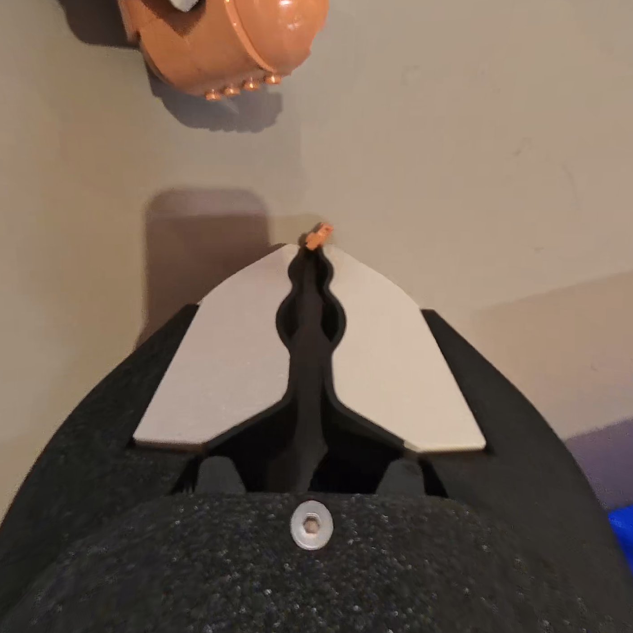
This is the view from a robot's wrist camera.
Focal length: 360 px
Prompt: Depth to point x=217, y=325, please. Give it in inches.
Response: It's roughly 3.5in from the lens.

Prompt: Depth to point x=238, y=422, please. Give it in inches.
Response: It's roughly 2.7in from the lens.

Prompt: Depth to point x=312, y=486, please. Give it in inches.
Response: It's roughly 5.9in from the lens.

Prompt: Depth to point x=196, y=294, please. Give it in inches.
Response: It's roughly 5.6in from the lens.

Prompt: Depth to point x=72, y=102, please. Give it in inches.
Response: It's roughly 5.2in from the lens.

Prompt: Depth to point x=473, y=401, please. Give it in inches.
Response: It's roughly 3.0in from the lens.

